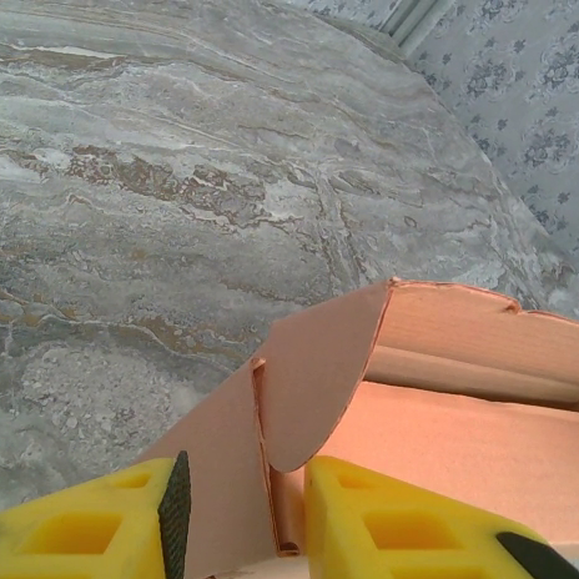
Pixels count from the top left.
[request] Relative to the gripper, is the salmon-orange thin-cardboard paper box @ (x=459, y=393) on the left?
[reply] no
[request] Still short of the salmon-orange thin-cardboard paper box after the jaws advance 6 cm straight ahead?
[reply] no
